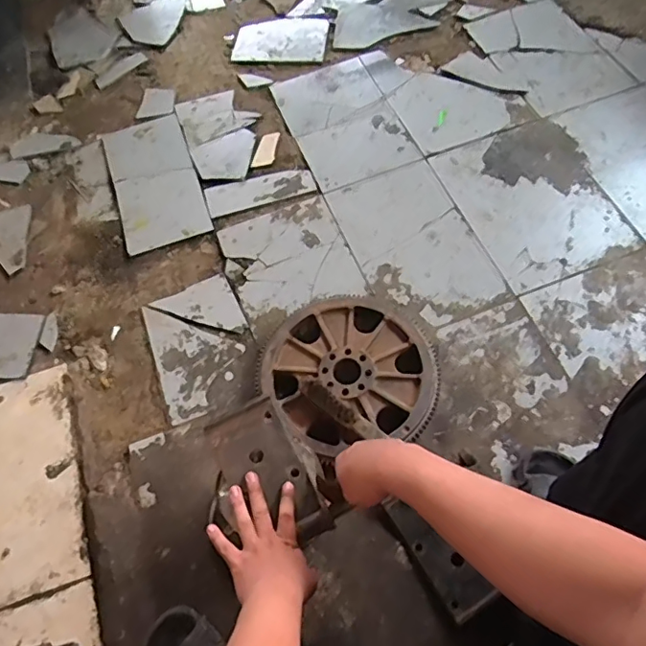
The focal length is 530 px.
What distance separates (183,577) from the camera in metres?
0.834

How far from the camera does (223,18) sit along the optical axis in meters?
1.403

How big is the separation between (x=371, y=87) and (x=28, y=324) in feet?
2.988

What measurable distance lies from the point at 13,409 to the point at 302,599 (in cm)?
69.4

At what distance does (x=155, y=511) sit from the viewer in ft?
2.870

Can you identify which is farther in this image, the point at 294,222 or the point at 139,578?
the point at 294,222

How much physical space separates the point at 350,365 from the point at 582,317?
0.427 meters

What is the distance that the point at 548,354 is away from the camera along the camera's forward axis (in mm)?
936

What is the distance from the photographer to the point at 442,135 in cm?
116.7

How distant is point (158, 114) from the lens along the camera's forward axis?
126.2 cm

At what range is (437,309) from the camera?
1.010 metres

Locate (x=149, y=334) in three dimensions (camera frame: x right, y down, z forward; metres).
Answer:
(-0.331, 0.023, 1.020)

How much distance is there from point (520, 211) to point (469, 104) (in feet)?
0.968

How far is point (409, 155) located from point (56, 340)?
0.822 m

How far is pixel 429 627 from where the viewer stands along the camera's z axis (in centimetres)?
76.6

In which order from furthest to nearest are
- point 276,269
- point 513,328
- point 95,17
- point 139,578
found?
point 95,17 > point 276,269 > point 513,328 > point 139,578

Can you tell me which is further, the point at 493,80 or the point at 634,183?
the point at 493,80

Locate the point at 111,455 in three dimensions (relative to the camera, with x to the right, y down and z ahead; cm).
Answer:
(-36.7, 23.0, 92.5)

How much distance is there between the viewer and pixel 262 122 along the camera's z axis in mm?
1241

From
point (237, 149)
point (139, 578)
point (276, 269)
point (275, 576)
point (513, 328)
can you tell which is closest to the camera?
point (275, 576)

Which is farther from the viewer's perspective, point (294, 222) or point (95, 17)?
point (95, 17)

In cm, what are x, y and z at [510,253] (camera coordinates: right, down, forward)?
(36.8, -13.6, 104.7)

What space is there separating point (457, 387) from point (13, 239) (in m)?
0.964
